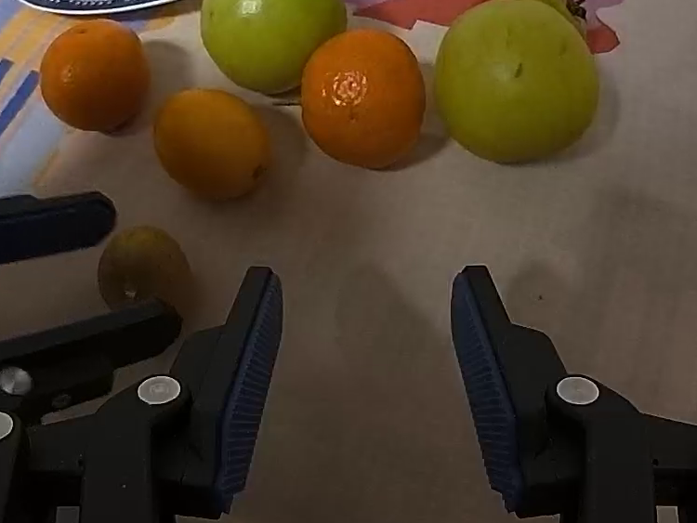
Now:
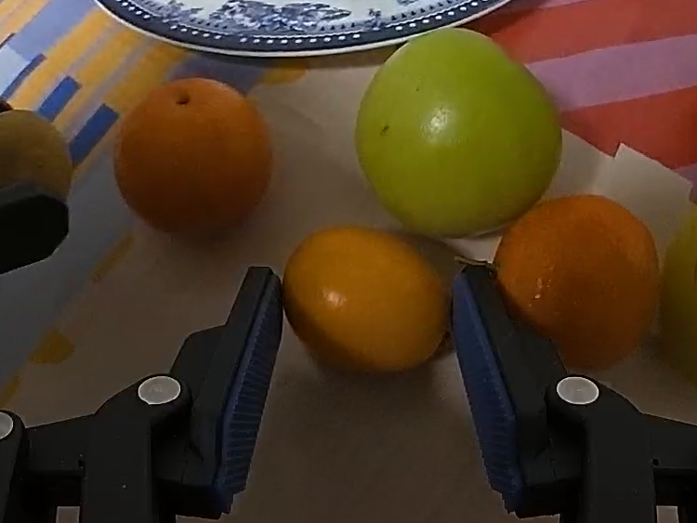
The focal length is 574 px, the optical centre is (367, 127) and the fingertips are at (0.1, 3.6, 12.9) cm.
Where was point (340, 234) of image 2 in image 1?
[187, 94]
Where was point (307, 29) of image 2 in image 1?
out of view
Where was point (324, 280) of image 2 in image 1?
[178, 128]
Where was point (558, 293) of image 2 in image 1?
[338, 93]
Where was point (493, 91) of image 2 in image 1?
out of view
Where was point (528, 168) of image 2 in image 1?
[320, 29]
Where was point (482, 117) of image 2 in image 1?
out of view
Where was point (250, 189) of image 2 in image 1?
[136, 89]
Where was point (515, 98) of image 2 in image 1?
out of view
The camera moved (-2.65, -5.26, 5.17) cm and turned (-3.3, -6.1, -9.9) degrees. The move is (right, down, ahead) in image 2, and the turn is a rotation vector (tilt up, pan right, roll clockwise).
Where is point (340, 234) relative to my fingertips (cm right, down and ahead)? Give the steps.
Same point in image 1: (187, 94)
Lens distortion: small
Without the rotation = (187, 94) rotated by (3.3, 6.1, 9.9) degrees = (262, 37)
Parallax in y = 37 − 234 = -197 px
Pixels from centre = 37 − 127 = -90 px
Depth = (focal length × move down − pixels from centre × move ahead) / parallax = (574 × (-5.26) − (-90) × 5.17) / (-197) = (-3019.24 − (-465.3)) / (-197) = -2553.94 / (-197) = 13.0 cm
Right of the camera = (x − centre x) × depth / focal length = (340 − 367) × 13.0 / 574 = -0.6 cm
Down from the camera = (y − centre y) × depth / focal length = (234 − 127) × 13.0 / 574 = 2.4 cm
From the fingertips = (right, down, depth) − fingertips = (-0.6, 2.4, 13.0) − (0.1, 3.6, 12.9) = (-0.7, -1.2, 0.1) cm
Would the fingertips close on that exact spot? maybe
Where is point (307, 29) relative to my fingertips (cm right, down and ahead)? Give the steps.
Same point in image 1: out of view, so can't triangulate
Depth ≈ 17.5 cm
Right of the camera = (x − centre x) × depth / focal length = (307 − 367) × 17.5 / 574 = -1.8 cm
Down from the camera = (y − centre y) × depth / focal length = (29 − 127) × 17.5 / 574 = -3.0 cm
From the fingertips = (right, down, depth) − fingertips = (-1.8, -3.0, 17.5) − (0.1, 3.6, 12.9) = (-1.9, -6.6, 4.6) cm
Would the fingertips close on that exact spot? no
